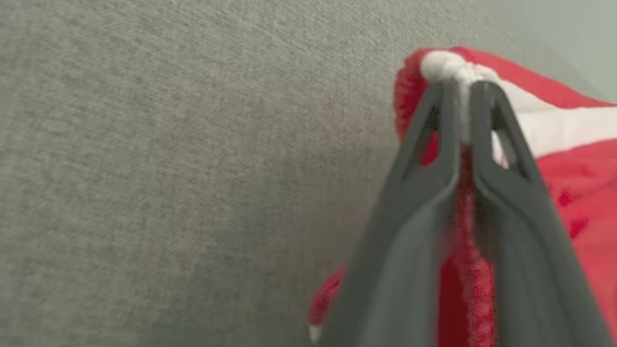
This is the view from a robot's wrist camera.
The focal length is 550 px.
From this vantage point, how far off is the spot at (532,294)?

Around 6.3 cm.

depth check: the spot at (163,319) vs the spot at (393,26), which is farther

I'd go with the spot at (393,26).

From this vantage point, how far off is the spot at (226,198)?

That's 14.9 cm.

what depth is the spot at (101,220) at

12.9 cm, roughly.

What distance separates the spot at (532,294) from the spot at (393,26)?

Roughly 18.6 cm.

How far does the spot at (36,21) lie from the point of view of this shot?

The camera is 13.2 cm from the spot at (36,21).

